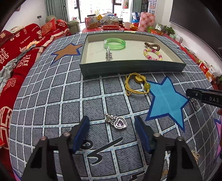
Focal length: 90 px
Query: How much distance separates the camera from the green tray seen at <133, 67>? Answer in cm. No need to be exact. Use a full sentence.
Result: The camera is separated from the green tray seen at <133, 67> by 17 cm.
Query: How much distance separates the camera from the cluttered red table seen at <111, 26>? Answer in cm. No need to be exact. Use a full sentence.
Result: The camera is separated from the cluttered red table seen at <111, 26> by 68 cm.
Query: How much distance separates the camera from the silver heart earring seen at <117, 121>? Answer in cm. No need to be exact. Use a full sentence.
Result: The camera is separated from the silver heart earring seen at <117, 121> by 12 cm.
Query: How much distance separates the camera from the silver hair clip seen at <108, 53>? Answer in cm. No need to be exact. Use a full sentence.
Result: The camera is separated from the silver hair clip seen at <108, 53> by 20 cm.
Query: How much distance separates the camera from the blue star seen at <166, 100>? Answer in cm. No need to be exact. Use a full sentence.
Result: The camera is separated from the blue star seen at <166, 100> by 14 cm.
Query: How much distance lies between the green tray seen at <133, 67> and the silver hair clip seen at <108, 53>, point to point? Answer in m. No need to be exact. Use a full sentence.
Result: The Euclidean distance from the green tray seen at <133, 67> to the silver hair clip seen at <108, 53> measures 0.08 m.
